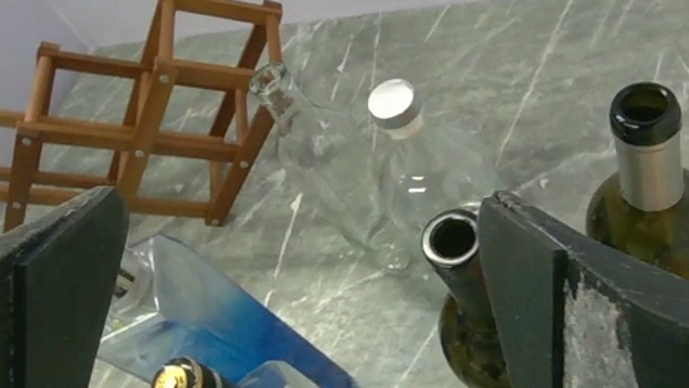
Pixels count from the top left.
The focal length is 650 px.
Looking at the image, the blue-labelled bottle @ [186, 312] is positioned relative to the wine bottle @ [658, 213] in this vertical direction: down.
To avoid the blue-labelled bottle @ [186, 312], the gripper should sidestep right.
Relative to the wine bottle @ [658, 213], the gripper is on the left.
